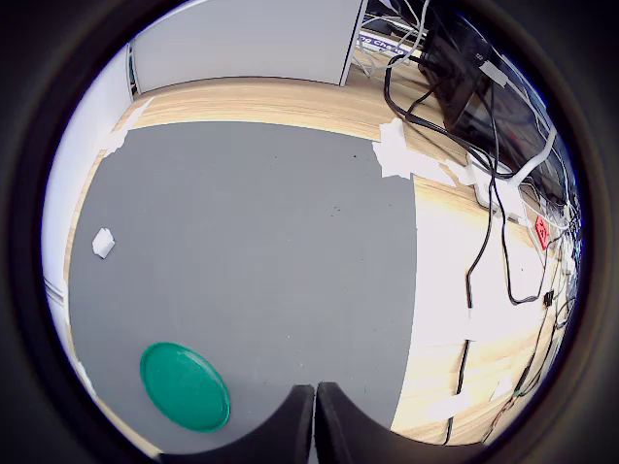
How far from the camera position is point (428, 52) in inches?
11.51

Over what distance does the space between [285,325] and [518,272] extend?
27.5 centimetres

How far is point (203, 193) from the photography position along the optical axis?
0.22 metres

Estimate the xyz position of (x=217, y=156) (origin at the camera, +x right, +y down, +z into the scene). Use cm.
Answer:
(-8.6, -7.1, 23.6)

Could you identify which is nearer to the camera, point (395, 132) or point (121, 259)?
point (121, 259)

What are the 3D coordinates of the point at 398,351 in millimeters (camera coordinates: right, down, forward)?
(69, 92, 182)

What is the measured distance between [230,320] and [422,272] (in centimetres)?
15.5

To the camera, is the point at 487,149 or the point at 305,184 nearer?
the point at 305,184

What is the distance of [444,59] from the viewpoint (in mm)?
244

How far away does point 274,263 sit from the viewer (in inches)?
7.95

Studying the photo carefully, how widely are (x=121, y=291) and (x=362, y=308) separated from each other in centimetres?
21.0

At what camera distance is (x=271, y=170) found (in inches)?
9.18

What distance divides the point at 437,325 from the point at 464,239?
0.297 ft

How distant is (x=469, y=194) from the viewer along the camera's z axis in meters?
0.25

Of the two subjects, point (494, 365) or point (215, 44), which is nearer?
point (494, 365)

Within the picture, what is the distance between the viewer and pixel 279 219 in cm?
21.6

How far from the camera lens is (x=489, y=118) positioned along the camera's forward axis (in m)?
0.23

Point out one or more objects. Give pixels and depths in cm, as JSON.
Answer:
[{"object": "terminal", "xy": [103, 243], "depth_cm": 17.5}]
